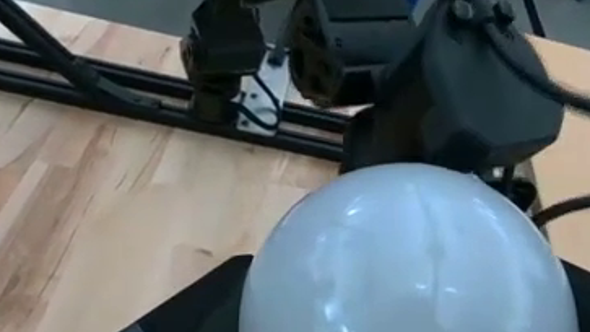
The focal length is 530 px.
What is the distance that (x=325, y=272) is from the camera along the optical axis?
0.084 meters

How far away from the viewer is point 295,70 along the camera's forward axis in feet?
1.071

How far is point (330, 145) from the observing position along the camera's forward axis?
0.693 meters

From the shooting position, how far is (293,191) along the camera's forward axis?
655 mm

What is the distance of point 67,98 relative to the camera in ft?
2.244

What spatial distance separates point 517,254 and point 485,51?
16.4cm

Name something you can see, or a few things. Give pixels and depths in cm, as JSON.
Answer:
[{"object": "lightbulb", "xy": [410, 318], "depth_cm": 7.7}]

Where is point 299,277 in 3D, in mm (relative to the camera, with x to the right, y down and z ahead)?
(1, 18, 85)

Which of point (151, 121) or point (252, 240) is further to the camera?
point (151, 121)

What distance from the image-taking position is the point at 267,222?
2.028 feet

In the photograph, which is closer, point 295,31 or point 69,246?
point 295,31

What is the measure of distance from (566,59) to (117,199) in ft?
2.698

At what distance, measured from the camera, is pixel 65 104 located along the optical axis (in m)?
0.690

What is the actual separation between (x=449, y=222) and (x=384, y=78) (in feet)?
0.619

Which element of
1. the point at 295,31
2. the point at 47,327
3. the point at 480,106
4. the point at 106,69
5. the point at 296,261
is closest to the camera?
the point at 296,261

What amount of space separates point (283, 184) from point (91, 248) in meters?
0.228

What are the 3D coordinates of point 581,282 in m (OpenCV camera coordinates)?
(0.049, 0.020, 0.085)

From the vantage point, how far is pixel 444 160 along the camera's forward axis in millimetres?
222
